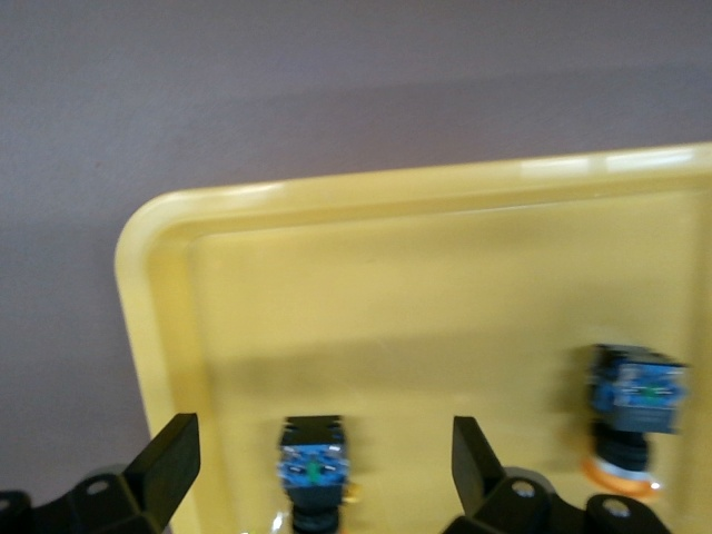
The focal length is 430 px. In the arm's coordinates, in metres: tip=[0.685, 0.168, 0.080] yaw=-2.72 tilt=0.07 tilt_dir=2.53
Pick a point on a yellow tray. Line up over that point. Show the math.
Yellow tray: at (396, 300)
Spot straight below the gripper: (333, 348)
Gap right in the picture ≈ 0.036 m
Gap up in the picture ≈ 0.027 m
Picture right, in the arm's axes = (cos(yaw), sin(yaw)) = (cos(-2.72), sin(-2.72)) = (-0.912, -0.409)
Picture up, in the arm's axes = (-sin(yaw), cos(yaw)) = (0.409, -0.912)
Move = gap right × picture right + gap up × picture up = 0.036 × (-0.912, -0.409) + 0.027 × (0.409, -0.912) = (-0.022, -0.039) m
Goal = tip + move = (0.685, 0.168) + (-0.022, -0.039) = (0.663, 0.129) m
Distance to move = √((-0.022)² + (-0.039)²) = 0.045 m
Lined up already (within 0.02 m)? 0.045 ≥ 0.02, so no
